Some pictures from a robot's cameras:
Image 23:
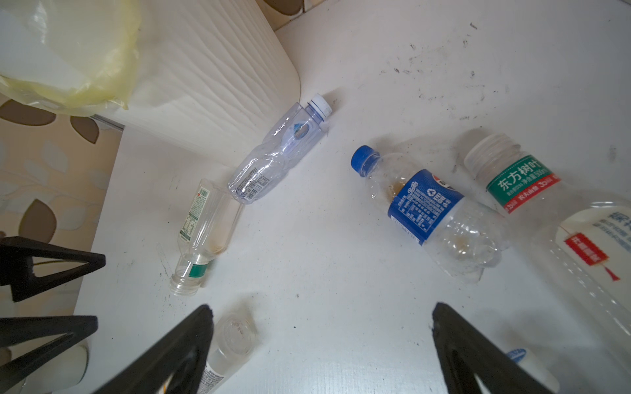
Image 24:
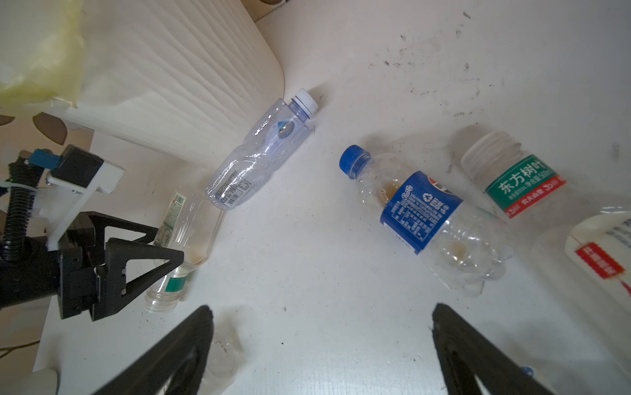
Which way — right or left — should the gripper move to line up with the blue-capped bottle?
right
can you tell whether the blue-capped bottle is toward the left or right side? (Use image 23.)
right
